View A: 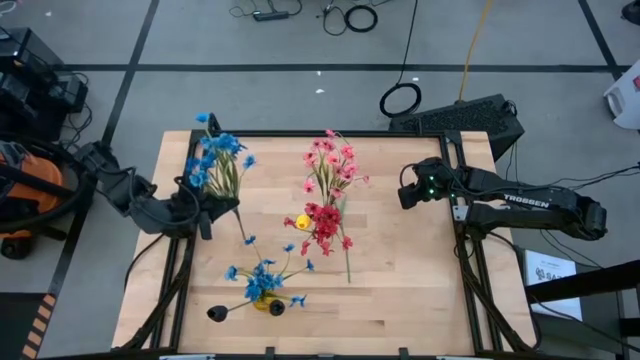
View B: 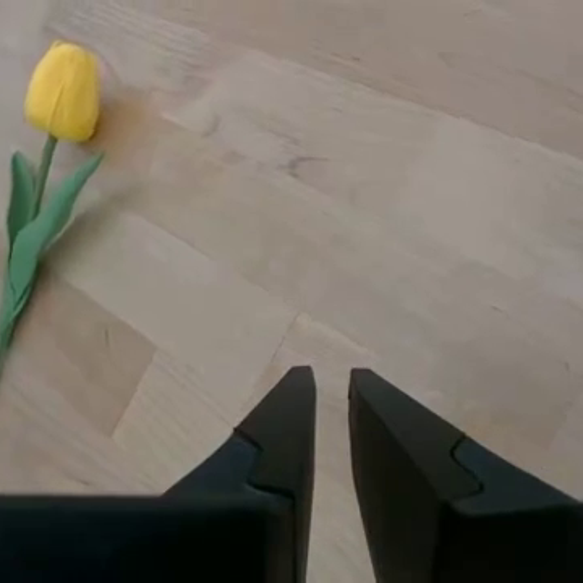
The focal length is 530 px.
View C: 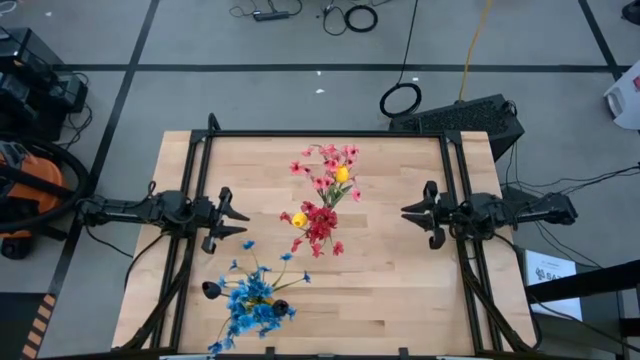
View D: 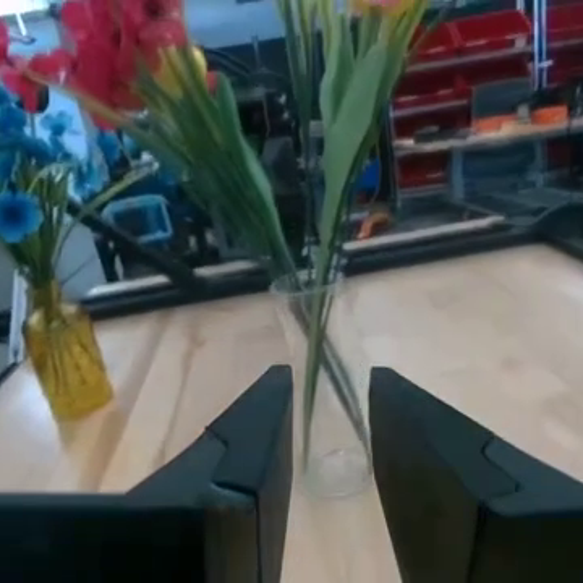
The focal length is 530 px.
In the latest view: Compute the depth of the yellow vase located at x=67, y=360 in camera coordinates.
19.2 in
